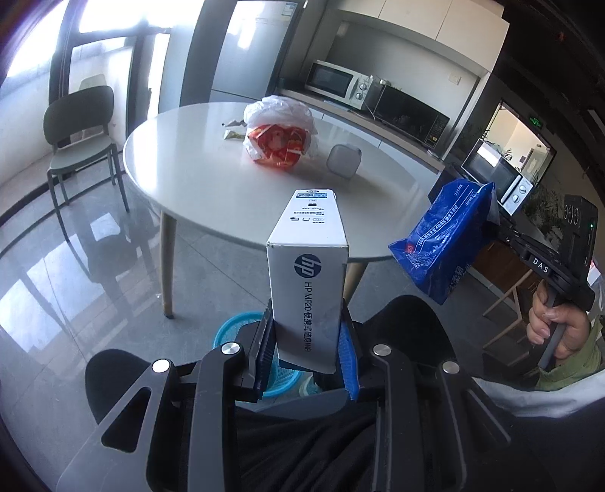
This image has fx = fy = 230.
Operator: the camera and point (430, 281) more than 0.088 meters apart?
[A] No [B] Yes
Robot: [B] Yes
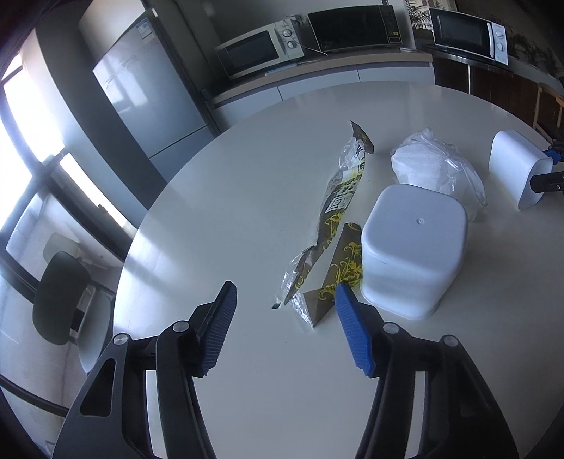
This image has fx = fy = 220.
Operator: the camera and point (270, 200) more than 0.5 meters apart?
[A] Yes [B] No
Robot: [B] No
